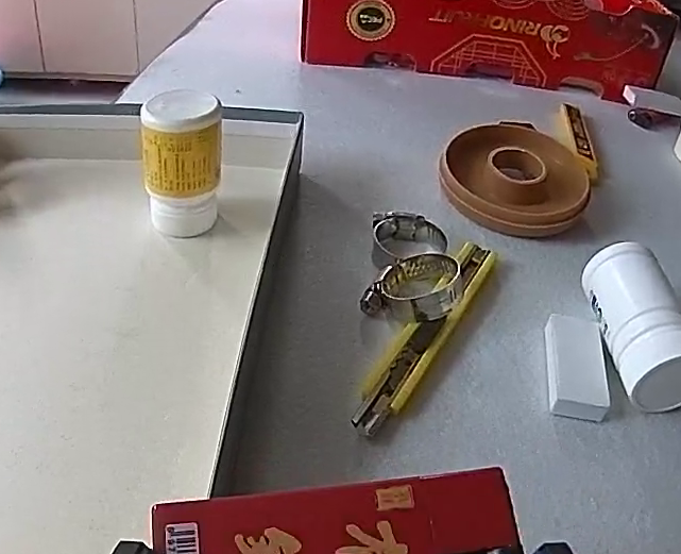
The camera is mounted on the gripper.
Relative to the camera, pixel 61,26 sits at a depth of 1.451 m.
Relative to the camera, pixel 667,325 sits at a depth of 0.239 m.
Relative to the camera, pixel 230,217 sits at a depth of 0.315 m.
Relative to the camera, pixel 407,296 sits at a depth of 0.278 m.
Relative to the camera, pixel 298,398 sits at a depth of 0.242 m.
